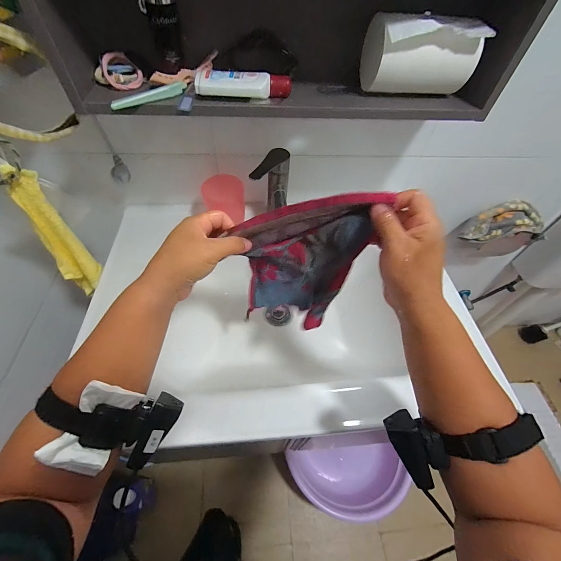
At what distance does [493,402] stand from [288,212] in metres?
0.267

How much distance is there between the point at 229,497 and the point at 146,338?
1044 millimetres

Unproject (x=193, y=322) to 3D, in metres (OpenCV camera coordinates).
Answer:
(-0.194, 0.095, 0.613)

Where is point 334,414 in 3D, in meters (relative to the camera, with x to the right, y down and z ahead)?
(0.083, 0.204, 0.420)

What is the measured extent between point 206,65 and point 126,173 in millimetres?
266

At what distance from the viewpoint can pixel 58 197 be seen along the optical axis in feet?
1.578

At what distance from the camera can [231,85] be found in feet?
1.253

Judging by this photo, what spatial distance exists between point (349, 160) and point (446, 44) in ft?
0.882

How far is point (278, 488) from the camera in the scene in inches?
40.59

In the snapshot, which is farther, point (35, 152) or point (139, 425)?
point (35, 152)

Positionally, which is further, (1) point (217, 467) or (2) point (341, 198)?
(1) point (217, 467)

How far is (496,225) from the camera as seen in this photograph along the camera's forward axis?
75.1 cm

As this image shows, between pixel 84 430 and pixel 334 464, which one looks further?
pixel 334 464

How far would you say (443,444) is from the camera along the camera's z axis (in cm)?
26.7

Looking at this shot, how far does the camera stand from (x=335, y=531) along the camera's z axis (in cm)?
99.5

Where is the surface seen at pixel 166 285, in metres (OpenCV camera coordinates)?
(-0.112, 0.005, 0.271)

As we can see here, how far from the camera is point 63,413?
0.245 m

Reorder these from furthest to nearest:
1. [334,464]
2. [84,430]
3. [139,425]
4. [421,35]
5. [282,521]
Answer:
[334,464]
[282,521]
[421,35]
[139,425]
[84,430]

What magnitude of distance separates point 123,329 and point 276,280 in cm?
21.5

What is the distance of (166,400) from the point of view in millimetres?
304

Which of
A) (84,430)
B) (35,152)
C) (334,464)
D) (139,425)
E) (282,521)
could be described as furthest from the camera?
(334,464)

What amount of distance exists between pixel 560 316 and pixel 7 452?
6.613ft

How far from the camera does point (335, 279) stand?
1.247 feet
